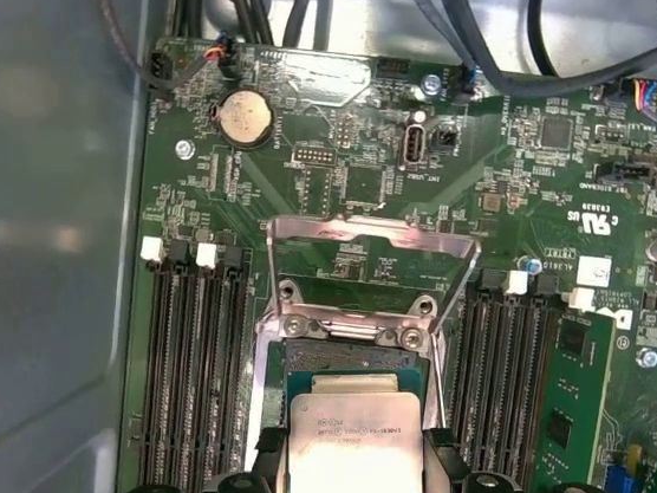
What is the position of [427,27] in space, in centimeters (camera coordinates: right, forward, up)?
(4.2, 20.0, 9.2)

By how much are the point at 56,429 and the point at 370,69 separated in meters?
0.170

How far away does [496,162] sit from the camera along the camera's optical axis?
0.187m

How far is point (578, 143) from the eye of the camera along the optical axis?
0.186 m

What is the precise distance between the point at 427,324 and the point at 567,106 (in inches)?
4.05

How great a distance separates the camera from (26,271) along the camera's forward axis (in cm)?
12.7

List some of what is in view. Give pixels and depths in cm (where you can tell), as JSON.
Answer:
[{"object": "cover", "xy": [370, 227]}, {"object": "cpu", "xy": [352, 448], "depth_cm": 14.8}]

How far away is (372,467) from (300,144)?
0.121m

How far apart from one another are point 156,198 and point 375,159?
3.49 inches

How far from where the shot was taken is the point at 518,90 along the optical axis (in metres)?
0.174

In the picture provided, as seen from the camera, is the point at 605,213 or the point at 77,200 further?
the point at 605,213

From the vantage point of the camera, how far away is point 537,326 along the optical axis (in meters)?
0.184

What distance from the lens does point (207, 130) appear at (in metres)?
0.188

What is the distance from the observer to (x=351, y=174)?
0.188 m

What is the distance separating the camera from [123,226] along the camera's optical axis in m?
0.182

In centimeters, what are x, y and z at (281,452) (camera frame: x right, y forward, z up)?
(-1.3, 13.0, -5.8)

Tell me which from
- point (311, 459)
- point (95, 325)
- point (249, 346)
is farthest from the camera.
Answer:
point (249, 346)

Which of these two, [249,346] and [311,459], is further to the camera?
[249,346]
